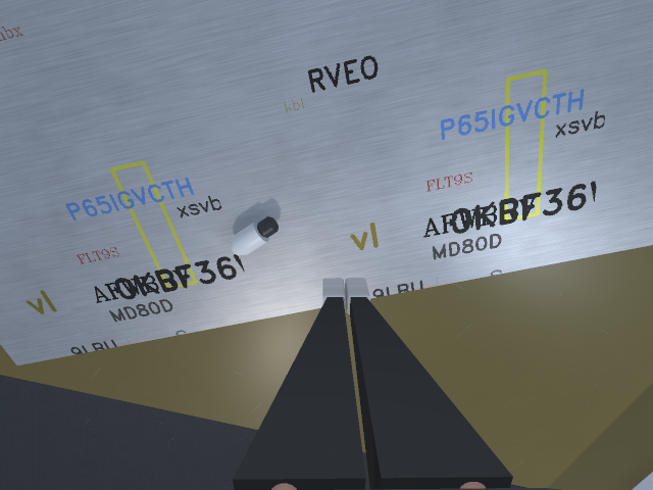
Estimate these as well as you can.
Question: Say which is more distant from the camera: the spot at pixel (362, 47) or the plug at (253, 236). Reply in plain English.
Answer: Out of the spot at pixel (362, 47) and the plug at (253, 236), the one further from the camera is the plug at (253, 236).

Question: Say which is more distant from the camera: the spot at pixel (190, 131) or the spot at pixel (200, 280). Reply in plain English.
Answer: Out of the spot at pixel (190, 131) and the spot at pixel (200, 280), the one further from the camera is the spot at pixel (200, 280).

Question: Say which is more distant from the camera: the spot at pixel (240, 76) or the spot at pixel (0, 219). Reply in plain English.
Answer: Out of the spot at pixel (240, 76) and the spot at pixel (0, 219), the one further from the camera is the spot at pixel (0, 219).

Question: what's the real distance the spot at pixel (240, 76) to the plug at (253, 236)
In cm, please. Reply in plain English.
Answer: The distance of the spot at pixel (240, 76) from the plug at (253, 236) is about 11.6 cm.

